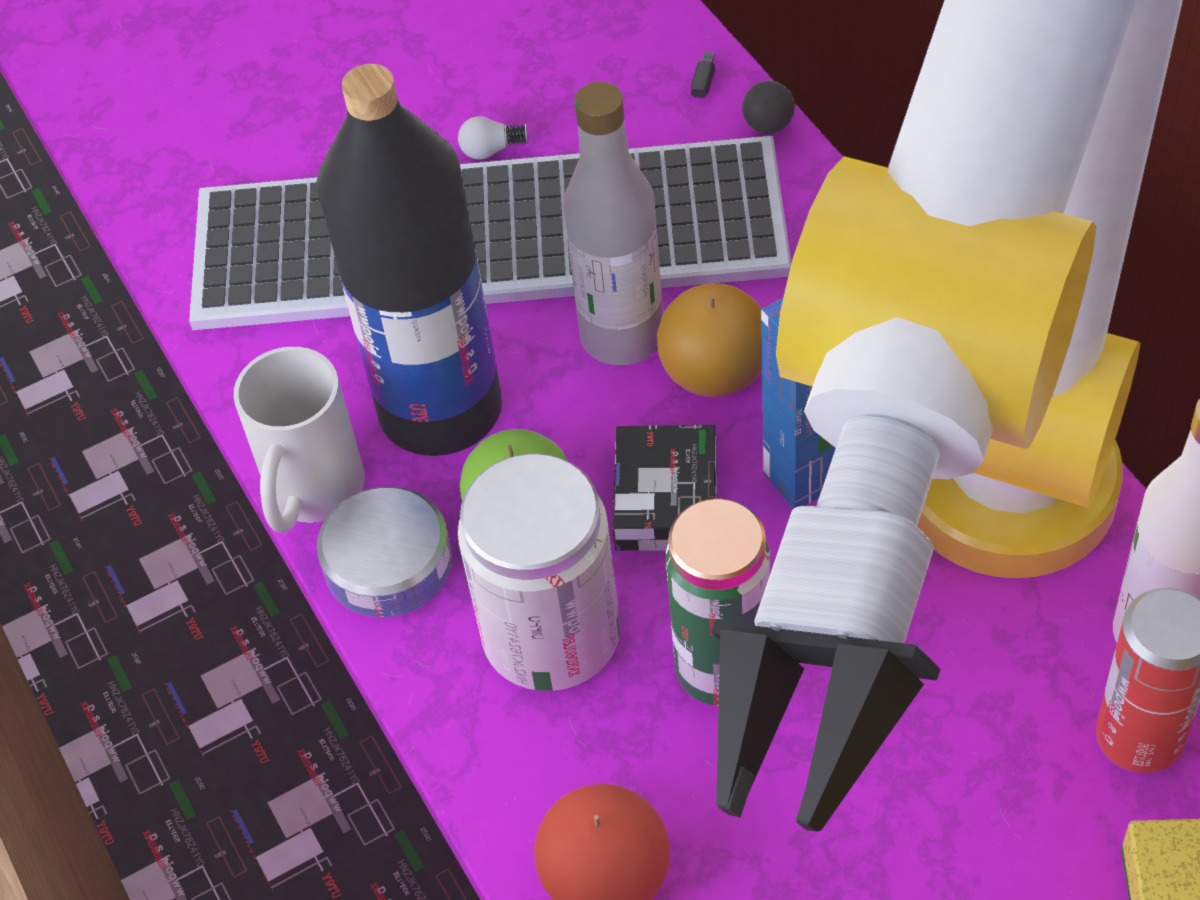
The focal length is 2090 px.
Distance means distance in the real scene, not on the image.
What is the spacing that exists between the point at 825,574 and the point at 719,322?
0.520m

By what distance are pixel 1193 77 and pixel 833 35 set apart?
1.974ft

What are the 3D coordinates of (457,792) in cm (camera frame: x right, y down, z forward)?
(-8.7, 21.0, 128.2)

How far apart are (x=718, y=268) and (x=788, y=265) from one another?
0.050 metres

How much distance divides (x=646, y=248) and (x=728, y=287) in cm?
7.0

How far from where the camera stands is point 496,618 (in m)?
1.256

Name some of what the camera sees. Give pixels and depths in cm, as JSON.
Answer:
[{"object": "box", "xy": [659, 480], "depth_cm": 137.3}, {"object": "mug", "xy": [303, 451], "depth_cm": 134.3}]

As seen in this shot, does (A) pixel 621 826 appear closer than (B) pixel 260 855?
Yes

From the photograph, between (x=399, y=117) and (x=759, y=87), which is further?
(x=759, y=87)

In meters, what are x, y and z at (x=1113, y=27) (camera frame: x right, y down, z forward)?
(0.227, -0.186, 0.922)

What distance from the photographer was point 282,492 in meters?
1.383

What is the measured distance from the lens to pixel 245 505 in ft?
7.474

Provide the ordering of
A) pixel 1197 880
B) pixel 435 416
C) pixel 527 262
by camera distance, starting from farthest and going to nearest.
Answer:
1. pixel 527 262
2. pixel 435 416
3. pixel 1197 880

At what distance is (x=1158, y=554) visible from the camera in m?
1.204

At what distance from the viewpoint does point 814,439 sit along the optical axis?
1.330m

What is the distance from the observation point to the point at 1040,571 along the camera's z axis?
1.334 metres

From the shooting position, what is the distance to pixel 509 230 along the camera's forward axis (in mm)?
1524

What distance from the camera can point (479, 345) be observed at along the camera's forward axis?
137.2 centimetres
